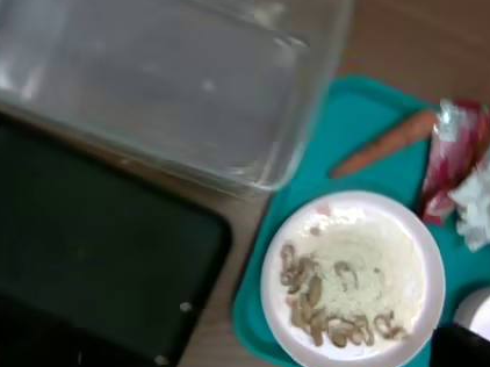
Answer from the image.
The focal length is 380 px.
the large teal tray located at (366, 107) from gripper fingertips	35.5 cm
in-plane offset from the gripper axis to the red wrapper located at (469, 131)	22.0 cm to the right / 3.1 cm down
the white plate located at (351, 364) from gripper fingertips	32.7 cm
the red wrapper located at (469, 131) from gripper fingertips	37.8 cm
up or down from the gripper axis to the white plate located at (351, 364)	down
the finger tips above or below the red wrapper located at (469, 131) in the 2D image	below
